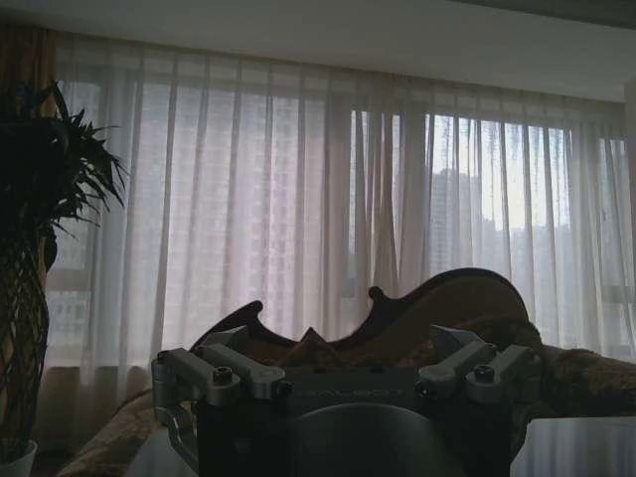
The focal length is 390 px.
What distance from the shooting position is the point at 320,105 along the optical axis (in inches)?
97.52

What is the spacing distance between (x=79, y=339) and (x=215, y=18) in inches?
72.62

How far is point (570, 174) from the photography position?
9.077 ft

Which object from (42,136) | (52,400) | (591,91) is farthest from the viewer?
(591,91)

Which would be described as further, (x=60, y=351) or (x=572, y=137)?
(x=572, y=137)

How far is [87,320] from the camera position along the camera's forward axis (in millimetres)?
2150

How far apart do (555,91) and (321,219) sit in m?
1.742

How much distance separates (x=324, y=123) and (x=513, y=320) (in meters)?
1.574

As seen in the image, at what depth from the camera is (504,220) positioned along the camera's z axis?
2647mm

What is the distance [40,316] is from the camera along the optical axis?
1.524 metres

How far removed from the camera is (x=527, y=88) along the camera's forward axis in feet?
8.172

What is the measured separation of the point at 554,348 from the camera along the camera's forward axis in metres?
1.670

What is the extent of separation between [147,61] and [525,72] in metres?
2.233

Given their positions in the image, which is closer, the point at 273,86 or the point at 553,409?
the point at 553,409

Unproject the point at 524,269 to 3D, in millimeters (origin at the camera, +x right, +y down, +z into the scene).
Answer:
(1392, 185, 2632)

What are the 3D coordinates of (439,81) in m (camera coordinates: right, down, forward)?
(0.828, -1.103, 2.664)

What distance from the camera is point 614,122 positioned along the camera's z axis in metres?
2.868

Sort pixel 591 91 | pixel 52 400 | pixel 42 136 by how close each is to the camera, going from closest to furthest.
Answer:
pixel 42 136
pixel 52 400
pixel 591 91

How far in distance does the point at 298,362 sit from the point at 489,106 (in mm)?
2277

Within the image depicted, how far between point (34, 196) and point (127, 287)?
2.777ft

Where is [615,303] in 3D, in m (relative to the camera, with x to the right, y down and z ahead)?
(2.103, 0.433, 2.735)

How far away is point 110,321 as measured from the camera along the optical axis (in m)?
2.156
